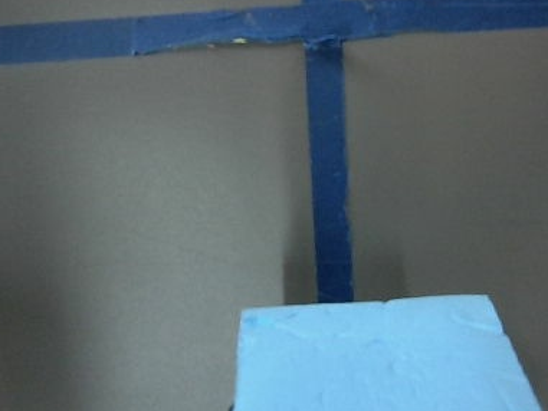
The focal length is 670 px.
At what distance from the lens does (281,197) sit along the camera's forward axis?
18.2cm

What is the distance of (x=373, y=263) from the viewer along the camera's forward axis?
7.20 inches

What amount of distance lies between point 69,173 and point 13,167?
16 millimetres

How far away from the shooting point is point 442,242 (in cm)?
17.9

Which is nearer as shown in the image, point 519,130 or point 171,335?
point 519,130

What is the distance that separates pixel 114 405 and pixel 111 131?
0.266 ft

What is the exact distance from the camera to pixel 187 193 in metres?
0.185

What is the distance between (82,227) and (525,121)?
0.406 feet

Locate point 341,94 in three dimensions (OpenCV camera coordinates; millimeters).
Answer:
(18, -29, 174)

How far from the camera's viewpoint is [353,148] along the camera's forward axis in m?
0.177

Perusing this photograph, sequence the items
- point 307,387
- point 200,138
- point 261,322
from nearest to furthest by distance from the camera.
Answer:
1. point 307,387
2. point 261,322
3. point 200,138

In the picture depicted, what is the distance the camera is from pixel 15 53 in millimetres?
183

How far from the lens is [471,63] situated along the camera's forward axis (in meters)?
0.169

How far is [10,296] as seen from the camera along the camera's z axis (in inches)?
7.80

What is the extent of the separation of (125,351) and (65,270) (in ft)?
0.094

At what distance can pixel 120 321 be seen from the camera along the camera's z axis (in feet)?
0.642

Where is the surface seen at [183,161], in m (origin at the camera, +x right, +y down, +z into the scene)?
(-0.024, -0.012, 0.184)

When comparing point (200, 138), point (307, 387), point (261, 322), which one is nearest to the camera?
point (307, 387)

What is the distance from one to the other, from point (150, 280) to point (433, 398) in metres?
0.092

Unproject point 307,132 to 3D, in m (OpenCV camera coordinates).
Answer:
(0.009, -0.019, 0.178)

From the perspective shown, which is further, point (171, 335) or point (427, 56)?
point (171, 335)

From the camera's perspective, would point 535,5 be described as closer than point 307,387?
No

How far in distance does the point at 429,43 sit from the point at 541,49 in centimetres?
2.9
